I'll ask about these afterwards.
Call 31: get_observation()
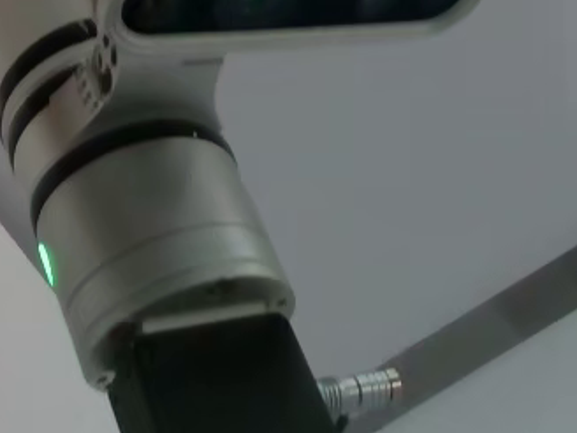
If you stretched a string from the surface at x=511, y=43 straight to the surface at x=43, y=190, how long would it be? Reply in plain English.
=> Roughly 22in.
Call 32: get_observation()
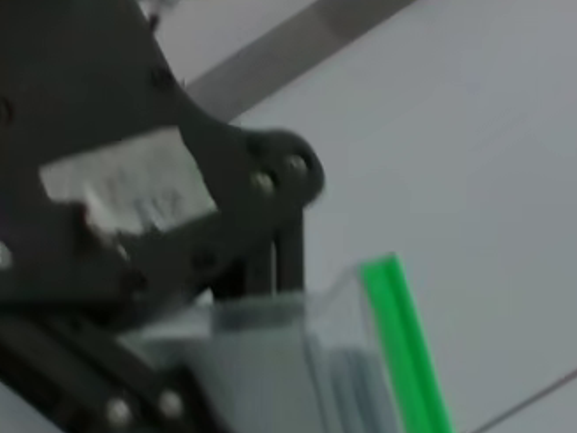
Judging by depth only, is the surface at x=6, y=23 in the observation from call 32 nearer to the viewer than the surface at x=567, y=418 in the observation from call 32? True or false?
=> True
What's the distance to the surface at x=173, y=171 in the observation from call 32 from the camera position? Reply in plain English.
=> Somewhere near 6in.
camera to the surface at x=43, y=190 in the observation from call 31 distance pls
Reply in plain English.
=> 8in, roughly.
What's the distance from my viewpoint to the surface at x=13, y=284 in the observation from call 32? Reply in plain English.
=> Somewhere near 5in.
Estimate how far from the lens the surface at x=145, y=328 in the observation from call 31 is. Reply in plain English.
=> Maybe 7in.
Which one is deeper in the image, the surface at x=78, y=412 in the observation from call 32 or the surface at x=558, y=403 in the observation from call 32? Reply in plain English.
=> the surface at x=558, y=403 in the observation from call 32
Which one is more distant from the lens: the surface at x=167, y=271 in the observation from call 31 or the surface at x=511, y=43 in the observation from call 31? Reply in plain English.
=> I'd go with the surface at x=511, y=43 in the observation from call 31.
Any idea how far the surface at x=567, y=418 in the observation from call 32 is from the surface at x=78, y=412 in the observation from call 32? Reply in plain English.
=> 18in
